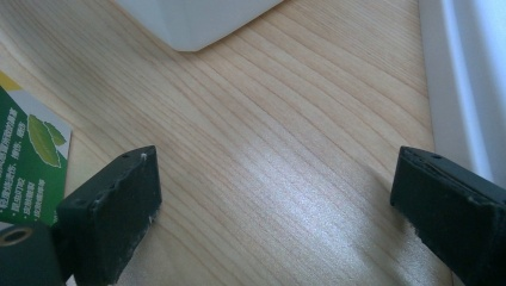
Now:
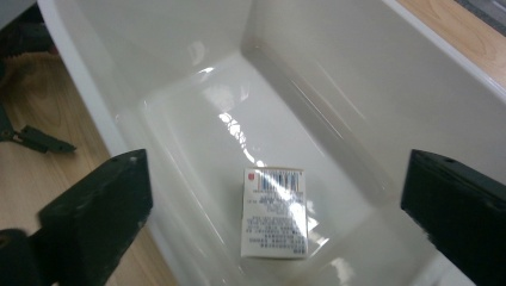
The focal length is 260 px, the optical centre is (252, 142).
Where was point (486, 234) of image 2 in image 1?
on the gripper
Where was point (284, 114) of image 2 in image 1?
out of view
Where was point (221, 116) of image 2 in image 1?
out of view
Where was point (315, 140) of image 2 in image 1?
out of view
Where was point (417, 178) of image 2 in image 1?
on the gripper
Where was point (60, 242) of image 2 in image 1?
on the gripper
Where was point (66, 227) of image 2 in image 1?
on the gripper
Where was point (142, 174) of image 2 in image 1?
on the gripper
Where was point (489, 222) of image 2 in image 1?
on the gripper
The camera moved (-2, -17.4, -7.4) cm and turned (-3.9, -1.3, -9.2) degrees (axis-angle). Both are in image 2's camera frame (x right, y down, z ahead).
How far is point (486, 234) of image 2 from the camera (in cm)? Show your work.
Same point in image 1: it moves with the camera, so can't triangulate
Depth by eye ≈ 6.0 cm
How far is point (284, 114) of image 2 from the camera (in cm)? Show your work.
Same point in image 1: out of view, so can't triangulate
Depth by eye ≈ 26.9 cm
